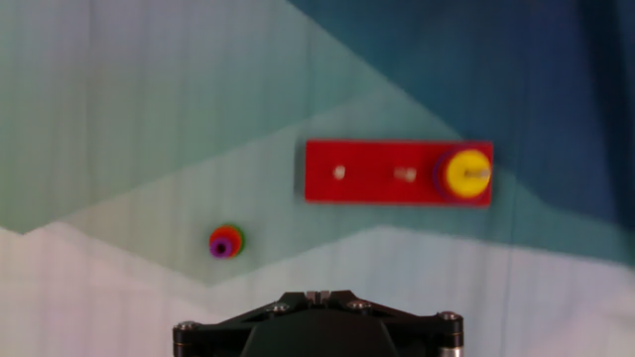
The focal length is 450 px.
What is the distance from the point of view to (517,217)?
444 mm

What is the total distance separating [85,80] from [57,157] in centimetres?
8.0

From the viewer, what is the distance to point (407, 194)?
16.99 inches

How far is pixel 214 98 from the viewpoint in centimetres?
43.9

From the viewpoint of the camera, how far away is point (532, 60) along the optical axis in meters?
0.44

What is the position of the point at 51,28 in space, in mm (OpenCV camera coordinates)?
(-263, -152, 436)

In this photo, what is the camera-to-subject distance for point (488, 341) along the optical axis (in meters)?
0.45

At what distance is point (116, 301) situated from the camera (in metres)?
0.44

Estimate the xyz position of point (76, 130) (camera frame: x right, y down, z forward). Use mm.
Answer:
(-239, -53, 439)

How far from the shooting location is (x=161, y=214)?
0.44 m

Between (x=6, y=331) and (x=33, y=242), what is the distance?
0.10m

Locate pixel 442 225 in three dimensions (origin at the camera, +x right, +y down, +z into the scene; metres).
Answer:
(0.119, 0.040, 0.444)

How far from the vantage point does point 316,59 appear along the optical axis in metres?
0.44

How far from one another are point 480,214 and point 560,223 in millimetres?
79

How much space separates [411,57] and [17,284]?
44.8 centimetres

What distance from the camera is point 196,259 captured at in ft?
1.46

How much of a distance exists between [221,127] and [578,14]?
365 mm

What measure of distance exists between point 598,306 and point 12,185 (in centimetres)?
59.2
